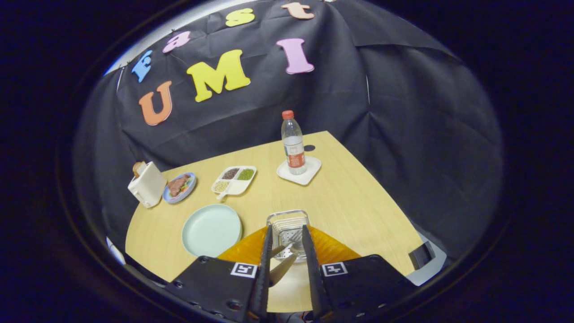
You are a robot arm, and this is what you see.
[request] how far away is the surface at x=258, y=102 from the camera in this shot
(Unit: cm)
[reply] 74.8
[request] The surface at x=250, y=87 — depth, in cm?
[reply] 68.8
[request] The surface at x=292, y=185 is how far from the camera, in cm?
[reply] 44.5
